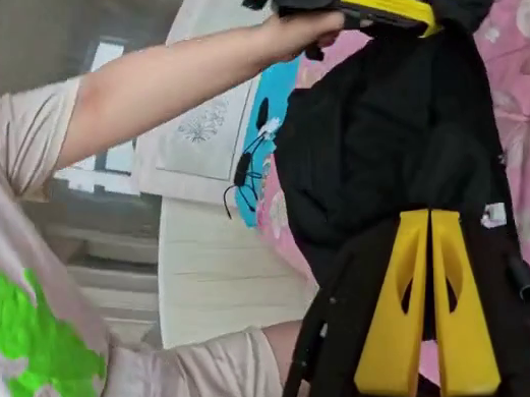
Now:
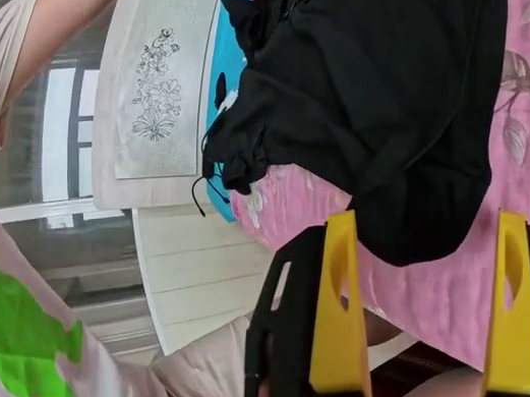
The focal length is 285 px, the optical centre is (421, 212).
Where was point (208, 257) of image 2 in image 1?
[223, 253]
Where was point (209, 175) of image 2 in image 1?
[239, 184]
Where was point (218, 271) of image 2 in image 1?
[230, 268]
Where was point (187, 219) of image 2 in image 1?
[213, 217]
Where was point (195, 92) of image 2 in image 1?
[239, 109]
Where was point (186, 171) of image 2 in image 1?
[220, 175]
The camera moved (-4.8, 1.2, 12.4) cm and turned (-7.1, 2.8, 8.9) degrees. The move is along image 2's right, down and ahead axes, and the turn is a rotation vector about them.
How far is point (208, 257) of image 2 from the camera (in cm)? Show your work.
Same point in image 1: (223, 253)
Lens distortion: too large to triangulate
Estimated depth ≈ 109.8 cm
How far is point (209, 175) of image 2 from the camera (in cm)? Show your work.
Same point in image 1: (239, 184)
Lens distortion: too large to triangulate
Estimated depth ≈ 86.4 cm
